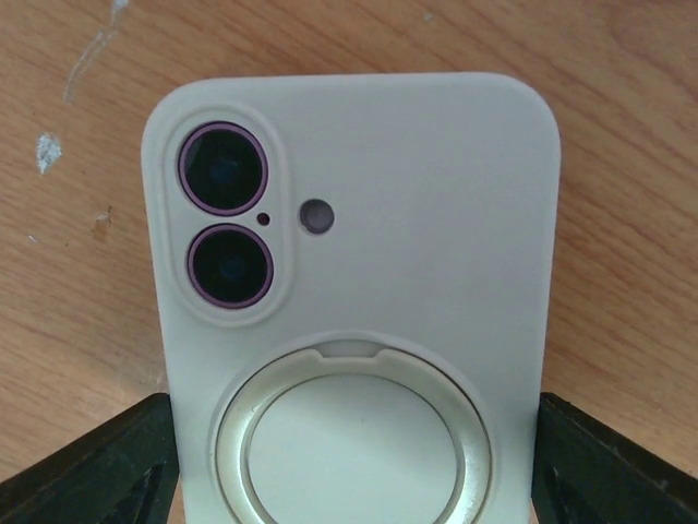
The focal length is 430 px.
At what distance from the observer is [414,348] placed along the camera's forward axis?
0.277ft

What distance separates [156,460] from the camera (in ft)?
0.273

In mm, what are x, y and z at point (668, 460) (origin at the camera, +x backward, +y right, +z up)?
(-101, 77, -47)

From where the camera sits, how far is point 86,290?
97 millimetres

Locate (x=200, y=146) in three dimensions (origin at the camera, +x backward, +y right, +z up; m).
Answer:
(-0.077, -0.026, 0.021)

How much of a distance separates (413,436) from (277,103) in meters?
0.071

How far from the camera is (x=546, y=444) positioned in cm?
8.3

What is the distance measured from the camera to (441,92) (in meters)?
0.074

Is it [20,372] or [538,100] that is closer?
[538,100]

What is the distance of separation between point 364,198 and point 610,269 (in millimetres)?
57

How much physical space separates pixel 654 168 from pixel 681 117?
11mm

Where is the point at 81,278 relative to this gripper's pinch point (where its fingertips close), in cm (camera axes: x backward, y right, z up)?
(-0.1, -6.2, 3.1)

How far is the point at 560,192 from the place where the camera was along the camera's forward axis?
89mm

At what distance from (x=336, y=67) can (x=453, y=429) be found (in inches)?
3.06

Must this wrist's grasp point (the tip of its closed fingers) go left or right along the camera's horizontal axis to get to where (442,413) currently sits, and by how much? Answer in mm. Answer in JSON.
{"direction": "right", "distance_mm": 18}

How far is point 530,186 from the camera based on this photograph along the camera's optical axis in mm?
77

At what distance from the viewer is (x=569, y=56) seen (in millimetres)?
83

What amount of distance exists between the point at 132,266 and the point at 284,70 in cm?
5.4

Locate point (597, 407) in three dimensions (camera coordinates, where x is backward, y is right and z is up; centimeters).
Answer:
(-9.9, 5.9, -3.4)

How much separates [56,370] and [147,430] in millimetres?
39

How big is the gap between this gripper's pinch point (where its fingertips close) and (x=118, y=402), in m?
0.057

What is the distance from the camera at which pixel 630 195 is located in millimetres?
88

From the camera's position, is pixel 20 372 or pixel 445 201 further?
pixel 20 372
